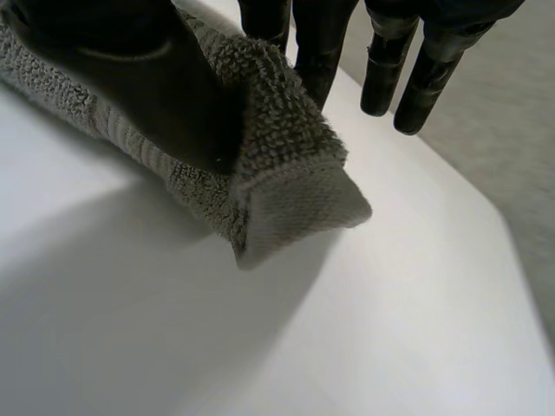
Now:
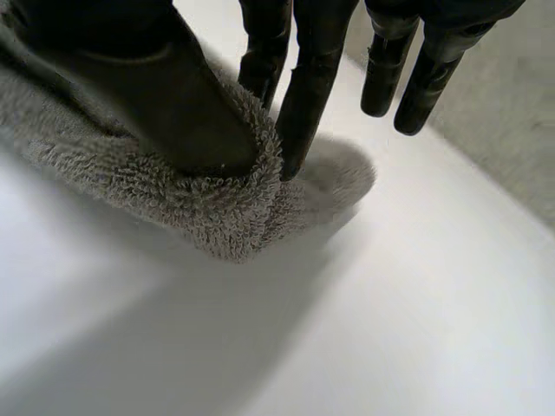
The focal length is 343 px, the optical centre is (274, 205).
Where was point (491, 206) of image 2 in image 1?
[400, 147]
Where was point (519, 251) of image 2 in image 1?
[425, 189]
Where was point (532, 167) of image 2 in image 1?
[439, 108]
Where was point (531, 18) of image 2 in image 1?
out of view
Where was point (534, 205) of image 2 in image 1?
[442, 148]
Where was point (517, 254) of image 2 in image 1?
[423, 191]
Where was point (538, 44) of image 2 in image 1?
out of view
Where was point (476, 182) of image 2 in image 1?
[386, 123]
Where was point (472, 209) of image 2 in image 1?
[380, 147]
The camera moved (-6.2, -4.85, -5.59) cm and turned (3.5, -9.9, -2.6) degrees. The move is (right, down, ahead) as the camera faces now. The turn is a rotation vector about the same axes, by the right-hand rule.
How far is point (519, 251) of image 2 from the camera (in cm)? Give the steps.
Match in image 1: (425, 189)
Lens distortion: small
Without the rotation = (425, 189) rotated by (-3.5, 9.9, 2.6) degrees = (502, 218)
Shift in y = 218 − 251 = -33 px
Pixels from centre = 218 − 205 = 13 px
Depth = (focal length × move down − pixels from centre × move ahead) / shift = (343 × (-4.85) − 13 × (-5.59)) / (-33) = (-1663.55 − (-72.67)) / (-33) = -1590.88 / (-33) = 48.2 cm
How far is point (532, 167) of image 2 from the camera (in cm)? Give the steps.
Match in image 1: (439, 108)
Lens distortion: small
Without the rotation = (439, 108) rotated by (-3.5, 9.9, 2.6) degrees = (520, 131)
Shift in y = 131 − 167 = -36 px
Pixels from centre = 131 − 205 = -74 px
Depth = (focal length × move down − pixels from centre × move ahead) / shift = (343 × (-4.85) − (-74) × (-5.59)) / (-36) = (-1663.55 − 413.66) / (-36) = -2077.21 / (-36) = 57.7 cm
